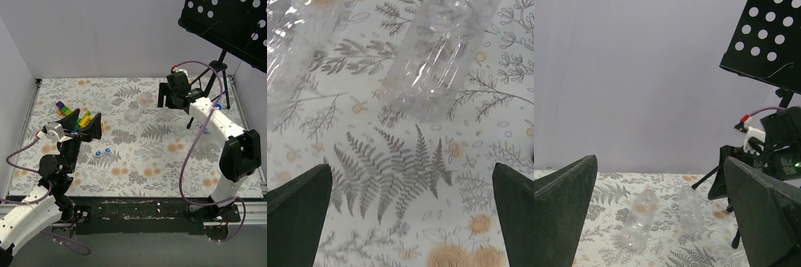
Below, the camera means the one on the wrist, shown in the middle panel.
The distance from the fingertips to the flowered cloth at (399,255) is 21 cm.
